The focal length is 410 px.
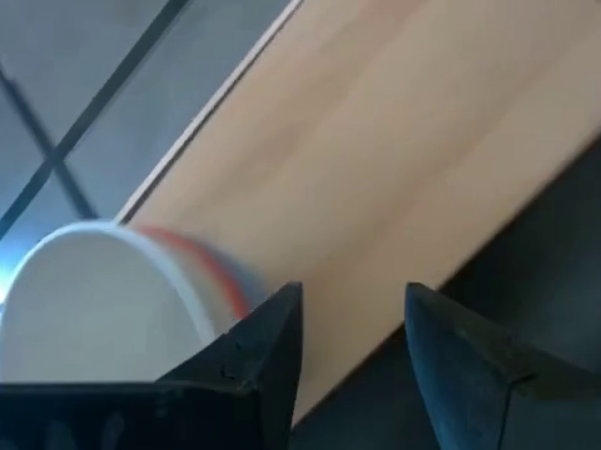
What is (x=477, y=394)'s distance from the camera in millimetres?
66

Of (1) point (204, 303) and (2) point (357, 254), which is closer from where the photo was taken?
(1) point (204, 303)

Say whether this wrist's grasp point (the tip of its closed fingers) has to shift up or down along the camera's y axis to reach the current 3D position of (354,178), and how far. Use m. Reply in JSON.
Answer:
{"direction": "up", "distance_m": 0.050}

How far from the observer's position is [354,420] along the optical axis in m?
0.260

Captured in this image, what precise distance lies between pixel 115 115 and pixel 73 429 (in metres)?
1.658

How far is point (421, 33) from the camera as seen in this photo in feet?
0.809

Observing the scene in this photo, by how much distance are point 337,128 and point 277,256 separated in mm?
95

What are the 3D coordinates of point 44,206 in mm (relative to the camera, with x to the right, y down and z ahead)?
(-997, -71, 1614)

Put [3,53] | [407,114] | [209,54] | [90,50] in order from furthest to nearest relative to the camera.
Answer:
[3,53], [90,50], [209,54], [407,114]

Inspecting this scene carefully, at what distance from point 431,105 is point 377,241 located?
0.291 ft

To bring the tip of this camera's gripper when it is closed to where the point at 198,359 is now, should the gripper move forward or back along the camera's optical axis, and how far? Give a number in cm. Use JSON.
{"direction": "back", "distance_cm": 4.3}

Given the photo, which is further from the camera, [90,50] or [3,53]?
[3,53]

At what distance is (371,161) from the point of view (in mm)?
255

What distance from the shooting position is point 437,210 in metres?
0.237

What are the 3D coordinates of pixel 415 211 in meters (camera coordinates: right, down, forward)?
(0.069, -0.008, 0.242)

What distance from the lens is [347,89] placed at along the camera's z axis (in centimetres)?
26.4

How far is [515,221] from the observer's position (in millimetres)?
262

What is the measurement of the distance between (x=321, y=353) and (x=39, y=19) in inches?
80.61

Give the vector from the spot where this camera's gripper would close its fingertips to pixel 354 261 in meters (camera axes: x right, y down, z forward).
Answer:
(0.020, 0.003, 0.146)

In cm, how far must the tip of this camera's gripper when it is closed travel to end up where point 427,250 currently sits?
14.3

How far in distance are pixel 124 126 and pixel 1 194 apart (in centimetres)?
68.8

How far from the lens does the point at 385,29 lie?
256 millimetres

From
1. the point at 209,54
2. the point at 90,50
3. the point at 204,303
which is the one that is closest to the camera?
the point at 204,303

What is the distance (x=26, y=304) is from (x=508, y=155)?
0.312 metres

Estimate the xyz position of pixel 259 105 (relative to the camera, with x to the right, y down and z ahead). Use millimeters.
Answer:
(-28, -84, 288)

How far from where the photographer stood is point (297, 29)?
0.916 feet
